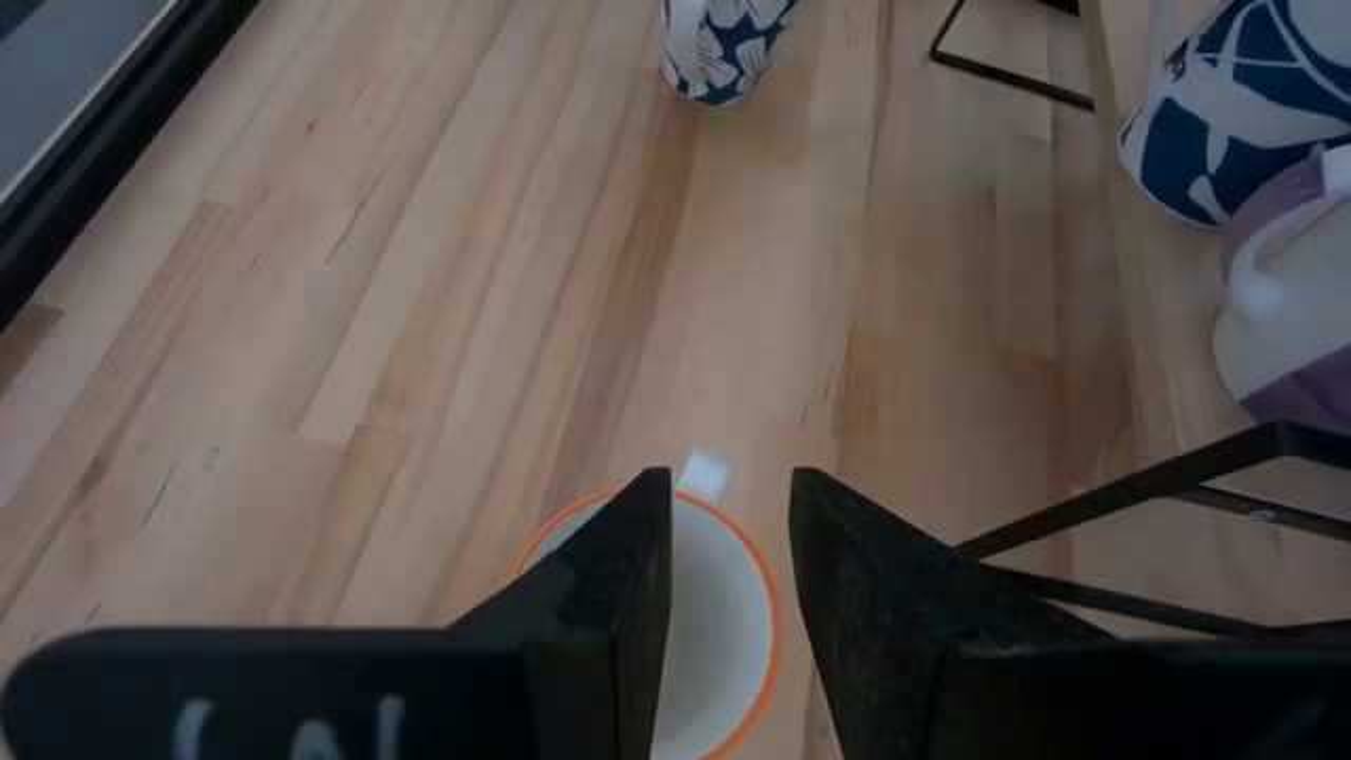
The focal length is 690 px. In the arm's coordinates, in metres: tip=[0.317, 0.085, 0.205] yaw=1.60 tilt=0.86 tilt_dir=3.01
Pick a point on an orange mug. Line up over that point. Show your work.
Orange mug: pixel (708, 632)
Where the gripper would land: (618, 665)
Gap right in the picture: about 0.019 m
Gap up in the picture: about -0.001 m
Picture right, in the arm's axes = (cos(yaw), sin(yaw)) = (cos(1.60), sin(1.60)) = (-0.029, 1.000)
Picture up, in the arm's axes = (-sin(yaw), cos(yaw)) = (-1.000, -0.029)
Move = gap right * picture right + gap up * picture up = 0.019 * (-0.029, 1.000) + (-0.001) * (-1.000, -0.029) = (0.000, 0.019) m
Target = tip + move = (0.317, 0.085) + (0.000, 0.019) = (0.317, 0.104) m
Length of the move = sqrt(0.000^2 + 0.019^2) = 0.019 m
Lined up to begin with (within 0.02 m)? 0.019 < 0.02, so yes
